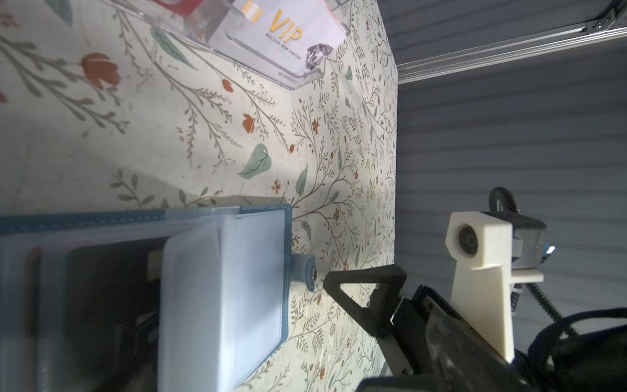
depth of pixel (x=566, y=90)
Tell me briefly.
Roughly 0.541 meters from the viewpoint.
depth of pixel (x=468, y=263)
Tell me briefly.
Roughly 0.159 meters from the viewpoint.
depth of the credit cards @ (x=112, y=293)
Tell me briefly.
Roughly 0.083 meters from the viewpoint.
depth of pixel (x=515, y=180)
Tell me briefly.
Roughly 0.575 meters from the viewpoint.
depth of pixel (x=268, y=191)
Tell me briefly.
Roughly 0.175 meters from the viewpoint.
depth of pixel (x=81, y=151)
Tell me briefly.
Roughly 0.083 meters from the viewpoint.
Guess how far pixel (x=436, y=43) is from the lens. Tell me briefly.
Maybe 0.608 meters.
